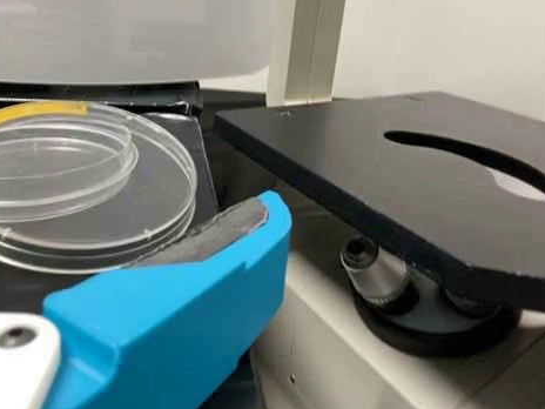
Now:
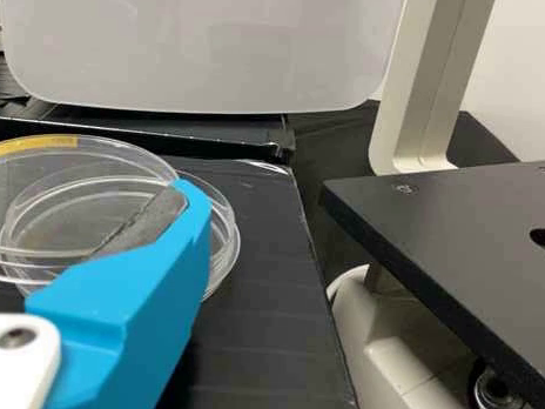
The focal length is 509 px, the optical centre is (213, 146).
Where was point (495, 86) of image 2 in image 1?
[405, 72]
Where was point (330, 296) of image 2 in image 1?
hidden
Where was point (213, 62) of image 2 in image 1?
[123, 34]
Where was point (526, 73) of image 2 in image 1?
[430, 57]
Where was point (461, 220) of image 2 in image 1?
[328, 128]
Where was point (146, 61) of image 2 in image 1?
[58, 35]
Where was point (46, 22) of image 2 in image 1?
out of view
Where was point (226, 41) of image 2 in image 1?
[133, 13]
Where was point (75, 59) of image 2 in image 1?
out of view
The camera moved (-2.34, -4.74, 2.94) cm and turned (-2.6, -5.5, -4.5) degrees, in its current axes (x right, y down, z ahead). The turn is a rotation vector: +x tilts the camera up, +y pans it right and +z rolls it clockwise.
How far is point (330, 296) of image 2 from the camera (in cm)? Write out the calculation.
Match in image 1: hidden, so can't triangulate
Depth by eye ≈ 30.0 cm
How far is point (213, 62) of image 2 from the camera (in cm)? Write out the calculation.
Match in image 1: (123, 34)
Lens distortion: small
Corrected for the turn = (123, 34) rotated by (2.6, 5.5, 4.5) degrees = (182, 6)
Disparity in y = 6 - 62 = -56 px
Pixels from centre = 6 - 146 = -140 px
Depth = (focal length · move down - pixels from centre · move ahead) / disparity = (509 · (-4.74) - (-140) · 2.94) / (-56) = (-2412.66 - (-411.6)) / (-56) = -2001.06 / (-56) = 35.7 cm
